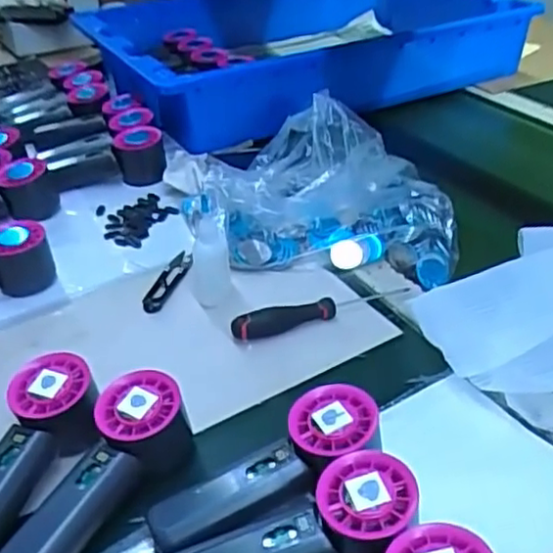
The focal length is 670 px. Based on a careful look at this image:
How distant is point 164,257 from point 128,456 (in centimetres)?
27.5

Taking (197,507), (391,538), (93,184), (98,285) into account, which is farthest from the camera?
(93,184)

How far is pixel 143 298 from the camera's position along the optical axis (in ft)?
2.02

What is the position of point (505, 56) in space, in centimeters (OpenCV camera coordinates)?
(35.5, -34.2, 103.6)

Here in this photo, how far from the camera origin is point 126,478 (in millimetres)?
428

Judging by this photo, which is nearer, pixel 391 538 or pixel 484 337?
pixel 391 538

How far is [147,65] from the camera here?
841 millimetres

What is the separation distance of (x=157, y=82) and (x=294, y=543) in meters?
0.63

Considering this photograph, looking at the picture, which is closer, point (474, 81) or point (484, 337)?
point (484, 337)

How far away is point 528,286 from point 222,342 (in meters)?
0.26

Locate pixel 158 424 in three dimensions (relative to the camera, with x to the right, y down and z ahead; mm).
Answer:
(-76, 95, 430)

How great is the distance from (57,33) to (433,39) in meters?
0.71

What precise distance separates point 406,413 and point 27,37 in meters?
1.17

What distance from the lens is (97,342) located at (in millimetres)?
583

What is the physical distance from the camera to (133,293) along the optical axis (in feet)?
2.05

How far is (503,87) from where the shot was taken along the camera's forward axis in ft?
3.44

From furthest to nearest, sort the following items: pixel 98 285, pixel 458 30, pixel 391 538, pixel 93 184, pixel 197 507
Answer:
pixel 458 30
pixel 93 184
pixel 98 285
pixel 197 507
pixel 391 538

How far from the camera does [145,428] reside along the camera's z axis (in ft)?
1.40

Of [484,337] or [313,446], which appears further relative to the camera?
[484,337]

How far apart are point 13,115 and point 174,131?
0.29m

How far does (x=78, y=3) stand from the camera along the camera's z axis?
4.265 feet

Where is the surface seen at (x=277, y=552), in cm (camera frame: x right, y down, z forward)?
(0.1, 15.5, 37.2)

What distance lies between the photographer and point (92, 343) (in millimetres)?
583
